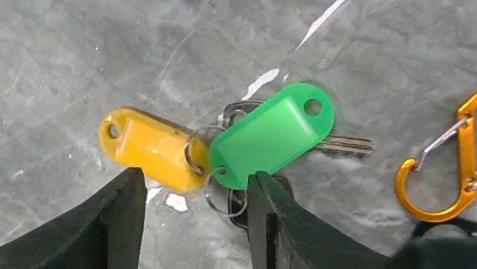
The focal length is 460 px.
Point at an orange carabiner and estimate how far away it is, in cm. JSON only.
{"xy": [470, 180], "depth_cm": 14.2}
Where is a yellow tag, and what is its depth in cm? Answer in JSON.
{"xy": [136, 139], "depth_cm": 17.8}
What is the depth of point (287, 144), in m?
0.159
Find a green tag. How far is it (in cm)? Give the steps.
Pixel: (294, 119)
Edge pixels: (214, 176), (328, 97)
Apparent span = sqrt((328 - 214)**2 + (176 - 97)**2) = 139 px
True span ~ 4.9 cm
Depth = focal length * true span / apparent span = 460 * 4.9 / 139 = 16.2 cm
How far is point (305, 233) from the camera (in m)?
0.089
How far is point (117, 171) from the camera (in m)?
0.185
